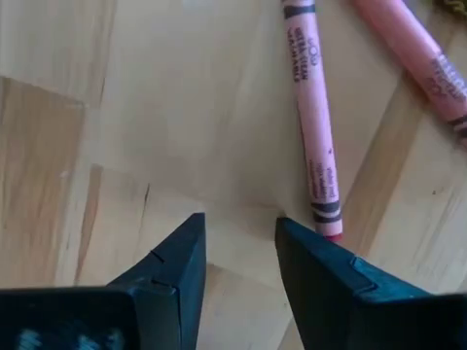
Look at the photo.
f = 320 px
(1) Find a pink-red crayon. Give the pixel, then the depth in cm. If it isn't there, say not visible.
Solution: (311,126), 9.1 centimeters
